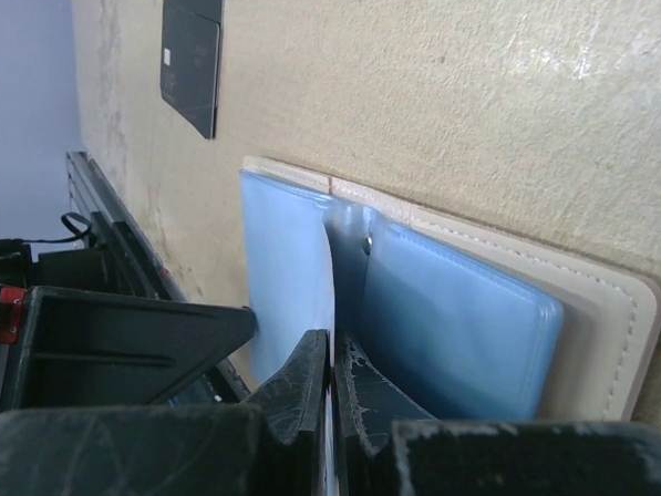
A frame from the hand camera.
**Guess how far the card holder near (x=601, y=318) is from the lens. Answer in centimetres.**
About 9.1 cm.

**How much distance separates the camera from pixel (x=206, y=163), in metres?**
About 0.258 m.

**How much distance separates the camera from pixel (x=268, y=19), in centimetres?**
About 18.5 cm.

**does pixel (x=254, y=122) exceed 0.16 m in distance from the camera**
Yep.

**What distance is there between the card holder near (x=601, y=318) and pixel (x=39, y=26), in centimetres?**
About 71.2 cm.

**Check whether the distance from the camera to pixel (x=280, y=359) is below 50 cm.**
Yep.

